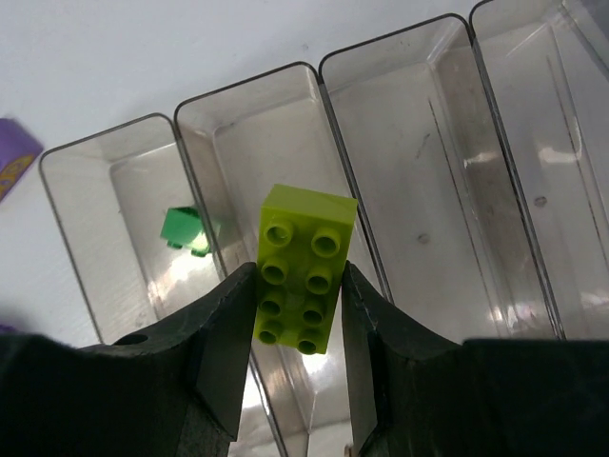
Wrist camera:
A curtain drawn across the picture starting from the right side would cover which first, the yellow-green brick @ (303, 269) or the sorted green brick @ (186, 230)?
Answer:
the yellow-green brick
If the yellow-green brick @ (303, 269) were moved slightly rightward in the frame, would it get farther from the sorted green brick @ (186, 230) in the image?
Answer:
yes
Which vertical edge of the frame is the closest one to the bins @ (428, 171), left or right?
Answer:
right
